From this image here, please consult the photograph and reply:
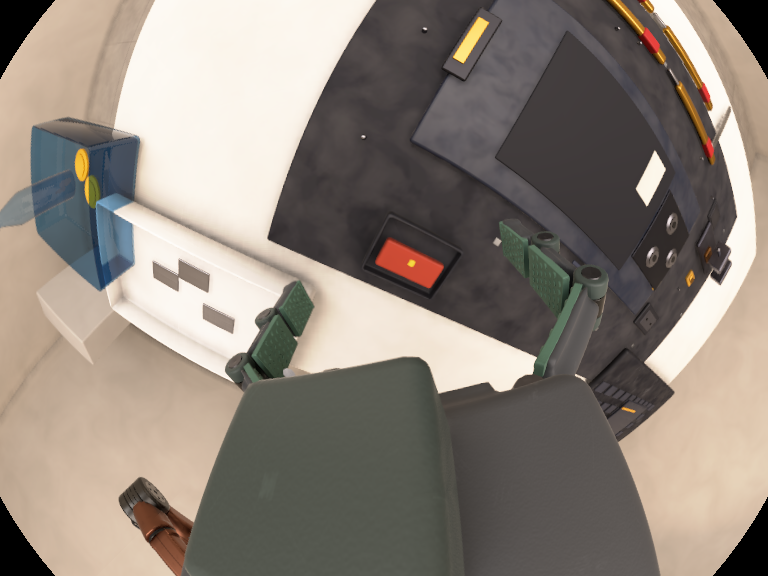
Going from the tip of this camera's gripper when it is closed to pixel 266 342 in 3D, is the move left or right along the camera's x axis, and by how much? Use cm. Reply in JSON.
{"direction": "left", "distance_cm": 7.2}

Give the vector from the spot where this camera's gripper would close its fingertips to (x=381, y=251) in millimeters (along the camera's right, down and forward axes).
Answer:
(-13, -23, 97)

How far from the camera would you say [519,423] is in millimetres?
38

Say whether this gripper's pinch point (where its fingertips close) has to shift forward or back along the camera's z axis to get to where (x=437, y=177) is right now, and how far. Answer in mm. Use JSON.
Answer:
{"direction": "forward", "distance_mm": 73}

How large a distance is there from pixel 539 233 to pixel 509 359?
33.1 cm

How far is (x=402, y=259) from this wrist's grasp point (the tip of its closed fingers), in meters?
0.100

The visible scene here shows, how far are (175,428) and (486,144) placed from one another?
6.715 feet

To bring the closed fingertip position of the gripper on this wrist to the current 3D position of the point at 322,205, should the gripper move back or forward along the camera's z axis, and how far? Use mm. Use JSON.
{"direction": "forward", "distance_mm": 93}

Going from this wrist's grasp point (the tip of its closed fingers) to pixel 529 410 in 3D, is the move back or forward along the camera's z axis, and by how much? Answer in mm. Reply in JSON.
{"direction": "back", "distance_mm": 132}

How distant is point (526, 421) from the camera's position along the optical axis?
3.8 cm

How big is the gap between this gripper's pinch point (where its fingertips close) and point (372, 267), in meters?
0.121

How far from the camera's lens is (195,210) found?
274 mm

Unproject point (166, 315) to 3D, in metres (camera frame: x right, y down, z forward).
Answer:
(-0.388, 0.049, 0.356)

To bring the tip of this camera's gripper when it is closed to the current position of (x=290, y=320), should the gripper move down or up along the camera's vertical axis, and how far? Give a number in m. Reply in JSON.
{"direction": "down", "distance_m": 0.034}

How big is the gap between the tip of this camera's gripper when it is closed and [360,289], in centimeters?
16.3

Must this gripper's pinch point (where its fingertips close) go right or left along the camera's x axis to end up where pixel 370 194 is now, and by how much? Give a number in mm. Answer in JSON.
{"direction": "left", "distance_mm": 24}

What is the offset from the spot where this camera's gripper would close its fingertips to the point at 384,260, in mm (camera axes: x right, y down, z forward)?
(-10, -14, 100)

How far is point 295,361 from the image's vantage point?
1.334ft

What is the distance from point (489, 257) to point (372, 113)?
0.661ft

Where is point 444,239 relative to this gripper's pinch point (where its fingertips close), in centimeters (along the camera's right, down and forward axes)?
(5.2, -3.6, 9.5)
